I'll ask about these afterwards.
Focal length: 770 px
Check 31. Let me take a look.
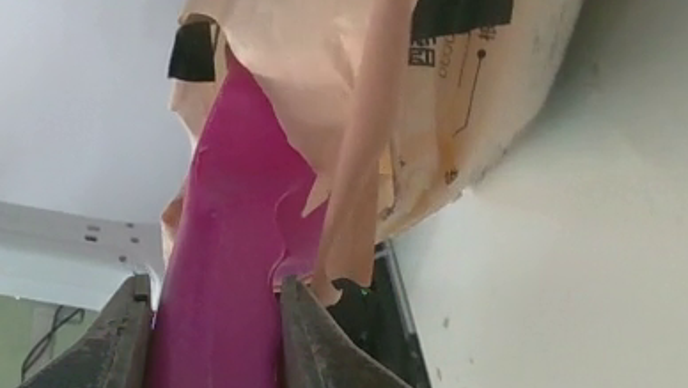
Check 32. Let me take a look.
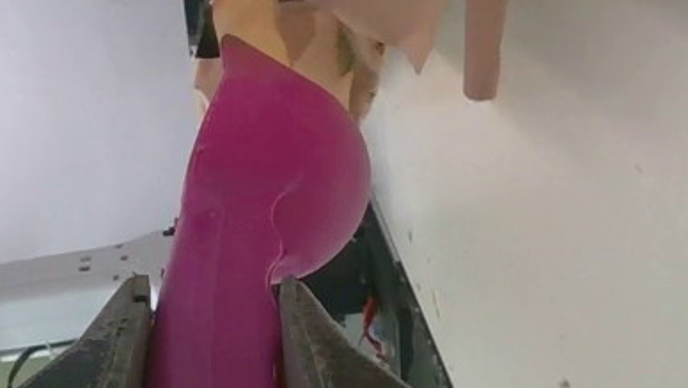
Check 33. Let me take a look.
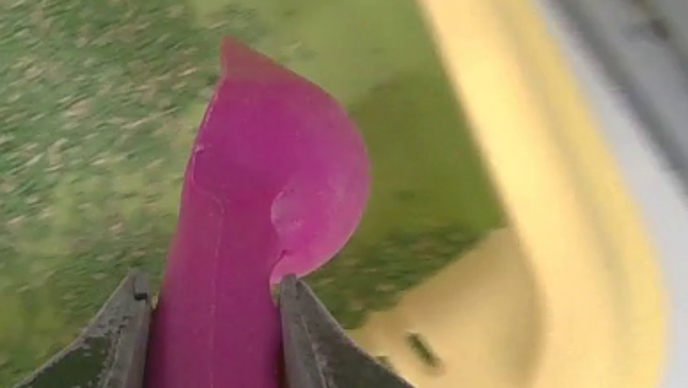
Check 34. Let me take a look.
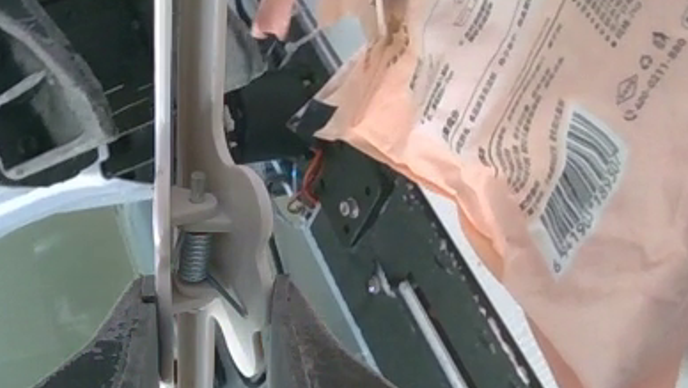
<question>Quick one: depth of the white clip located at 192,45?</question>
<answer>0.135 metres.</answer>
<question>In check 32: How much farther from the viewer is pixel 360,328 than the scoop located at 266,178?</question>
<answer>0.391 metres.</answer>
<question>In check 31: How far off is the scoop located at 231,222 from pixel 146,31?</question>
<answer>0.646 metres.</answer>
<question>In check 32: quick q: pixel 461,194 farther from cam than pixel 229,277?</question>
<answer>Yes.</answer>
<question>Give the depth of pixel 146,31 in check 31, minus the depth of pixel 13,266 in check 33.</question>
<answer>0.430 metres.</answer>
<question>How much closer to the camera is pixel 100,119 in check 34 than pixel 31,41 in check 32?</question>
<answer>0.577 metres.</answer>
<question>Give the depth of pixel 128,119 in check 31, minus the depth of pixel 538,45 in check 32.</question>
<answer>0.569 metres.</answer>
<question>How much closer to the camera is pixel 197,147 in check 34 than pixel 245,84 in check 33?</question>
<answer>0.056 metres.</answer>
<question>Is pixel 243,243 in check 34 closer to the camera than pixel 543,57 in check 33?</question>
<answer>Yes.</answer>
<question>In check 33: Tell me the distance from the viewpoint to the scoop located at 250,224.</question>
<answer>0.155 metres.</answer>
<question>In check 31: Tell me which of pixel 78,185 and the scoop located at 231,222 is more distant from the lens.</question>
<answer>Pixel 78,185.</answer>
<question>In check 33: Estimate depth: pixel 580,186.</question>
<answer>0.220 metres.</answer>
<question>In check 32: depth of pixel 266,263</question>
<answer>0.143 metres.</answer>
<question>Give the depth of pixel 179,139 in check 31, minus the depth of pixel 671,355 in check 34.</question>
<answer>0.516 metres.</answer>
